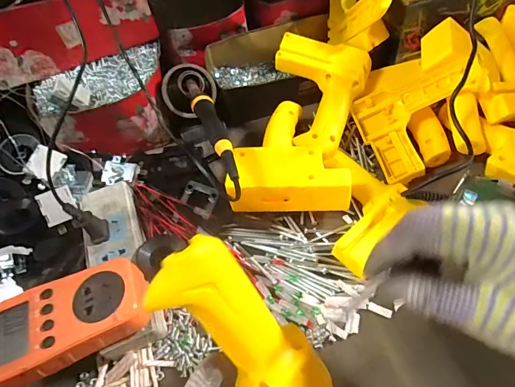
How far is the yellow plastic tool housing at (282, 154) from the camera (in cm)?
40.2
